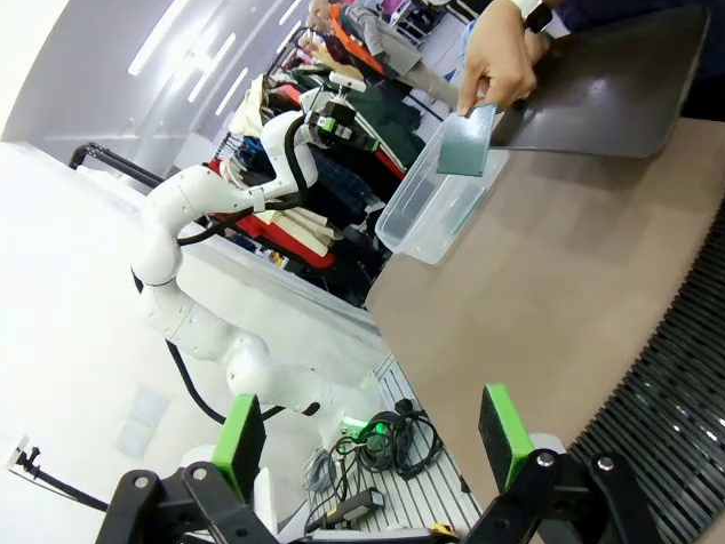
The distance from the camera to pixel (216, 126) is 633 cm.
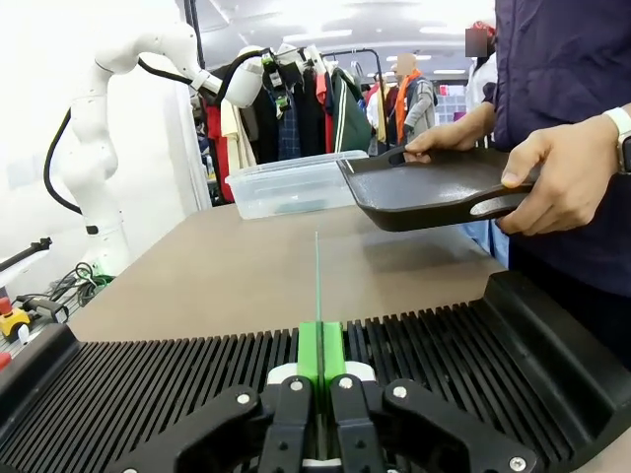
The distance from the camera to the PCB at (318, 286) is 42 cm.
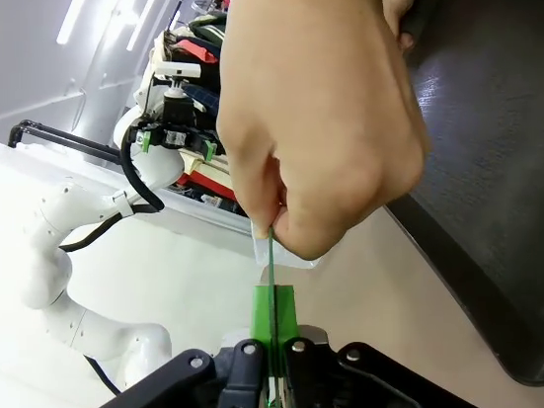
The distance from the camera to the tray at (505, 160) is 26 cm.
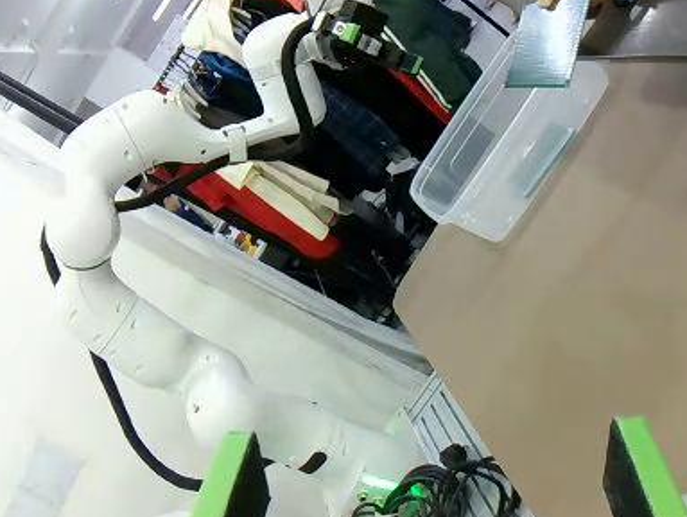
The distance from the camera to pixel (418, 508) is 94 cm.
